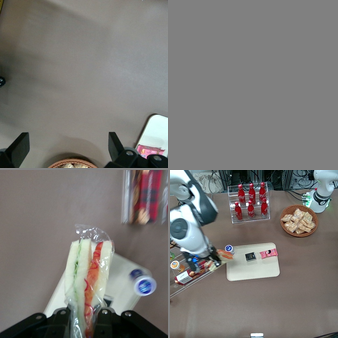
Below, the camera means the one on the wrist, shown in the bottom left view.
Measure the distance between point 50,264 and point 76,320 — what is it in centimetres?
35.5

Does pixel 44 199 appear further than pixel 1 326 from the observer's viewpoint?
No

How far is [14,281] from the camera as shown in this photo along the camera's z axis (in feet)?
1.598

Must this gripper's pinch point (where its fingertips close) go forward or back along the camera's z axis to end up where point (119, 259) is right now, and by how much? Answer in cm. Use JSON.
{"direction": "forward", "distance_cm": 27.4}

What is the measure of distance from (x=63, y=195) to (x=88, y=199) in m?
0.074

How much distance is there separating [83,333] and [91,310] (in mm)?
19

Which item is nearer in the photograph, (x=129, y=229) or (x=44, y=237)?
(x=129, y=229)

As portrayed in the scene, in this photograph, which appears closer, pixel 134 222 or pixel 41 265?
pixel 134 222

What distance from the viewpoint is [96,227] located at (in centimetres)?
41.7

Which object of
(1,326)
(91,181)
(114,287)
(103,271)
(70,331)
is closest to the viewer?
(70,331)

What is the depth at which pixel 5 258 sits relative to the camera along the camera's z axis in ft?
1.546

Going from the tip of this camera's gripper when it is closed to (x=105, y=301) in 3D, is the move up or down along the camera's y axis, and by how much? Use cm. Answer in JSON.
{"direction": "down", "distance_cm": 11.3}

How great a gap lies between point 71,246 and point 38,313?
0.090 metres

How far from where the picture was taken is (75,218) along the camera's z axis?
0.418 m

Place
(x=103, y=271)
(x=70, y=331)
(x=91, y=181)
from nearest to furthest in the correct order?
(x=70, y=331), (x=103, y=271), (x=91, y=181)

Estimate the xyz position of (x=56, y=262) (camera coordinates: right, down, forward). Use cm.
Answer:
(-9.2, 3.0, 45.6)

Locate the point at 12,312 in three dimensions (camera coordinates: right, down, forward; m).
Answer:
(-0.265, 0.219, 0.518)

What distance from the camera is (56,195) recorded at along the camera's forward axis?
40.9cm

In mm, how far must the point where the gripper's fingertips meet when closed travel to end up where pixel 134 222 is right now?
254

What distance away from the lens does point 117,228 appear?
411mm

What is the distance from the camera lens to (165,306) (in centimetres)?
45.2

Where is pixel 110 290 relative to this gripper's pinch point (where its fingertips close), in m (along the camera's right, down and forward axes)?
(0.090, 0.072, 0.302)

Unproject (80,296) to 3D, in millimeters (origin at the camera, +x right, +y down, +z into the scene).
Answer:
(-3, 41, 133)

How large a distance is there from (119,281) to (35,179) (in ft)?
1.349

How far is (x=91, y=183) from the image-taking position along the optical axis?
391 mm

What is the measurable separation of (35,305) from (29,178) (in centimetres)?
42.3

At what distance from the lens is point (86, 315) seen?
0.403 feet
